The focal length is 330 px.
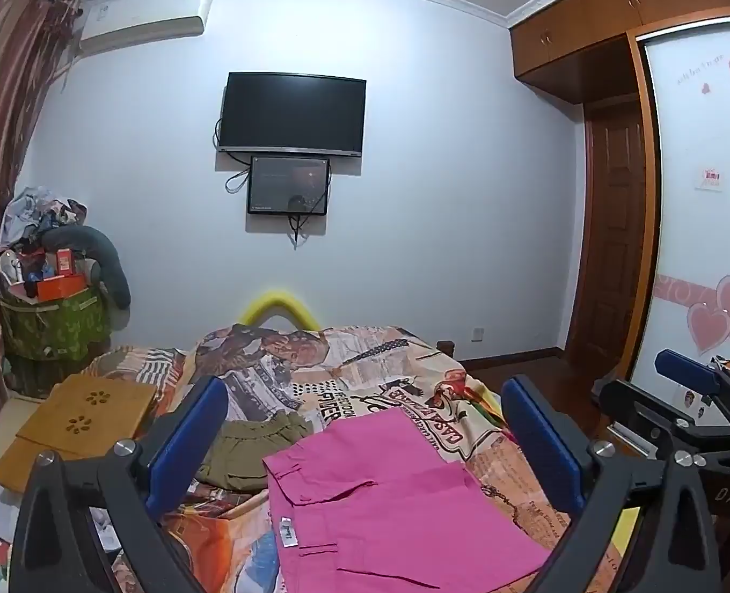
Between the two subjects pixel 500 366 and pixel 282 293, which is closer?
pixel 282 293

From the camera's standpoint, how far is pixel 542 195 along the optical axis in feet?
6.598

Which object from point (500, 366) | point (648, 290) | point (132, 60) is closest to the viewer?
point (648, 290)

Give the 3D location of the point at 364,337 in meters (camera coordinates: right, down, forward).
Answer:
(-0.001, 0.129, 1.027)

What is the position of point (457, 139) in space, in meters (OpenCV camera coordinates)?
(0.554, -0.930, 1.759)

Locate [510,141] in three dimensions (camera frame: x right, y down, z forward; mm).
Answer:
(961, -1012, 1849)

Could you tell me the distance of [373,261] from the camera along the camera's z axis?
5.944ft

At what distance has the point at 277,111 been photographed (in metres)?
1.423

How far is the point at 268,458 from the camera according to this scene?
540 mm

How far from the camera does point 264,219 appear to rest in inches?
63.30

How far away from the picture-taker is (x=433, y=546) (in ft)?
1.056

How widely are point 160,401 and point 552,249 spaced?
2488 mm

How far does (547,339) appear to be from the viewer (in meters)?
2.353

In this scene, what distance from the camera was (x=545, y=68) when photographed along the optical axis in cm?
148.4

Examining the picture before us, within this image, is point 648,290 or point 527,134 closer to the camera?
point 648,290

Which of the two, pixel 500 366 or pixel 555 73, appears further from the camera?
pixel 500 366

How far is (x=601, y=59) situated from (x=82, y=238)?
293.9 cm

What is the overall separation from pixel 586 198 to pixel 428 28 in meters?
1.654

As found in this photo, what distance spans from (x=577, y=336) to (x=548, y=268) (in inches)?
23.01

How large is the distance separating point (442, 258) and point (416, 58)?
48.67 inches

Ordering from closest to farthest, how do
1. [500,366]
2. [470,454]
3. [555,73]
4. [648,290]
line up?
1. [470,454]
2. [648,290]
3. [555,73]
4. [500,366]

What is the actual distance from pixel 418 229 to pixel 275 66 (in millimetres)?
1229

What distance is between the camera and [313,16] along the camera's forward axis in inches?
53.62
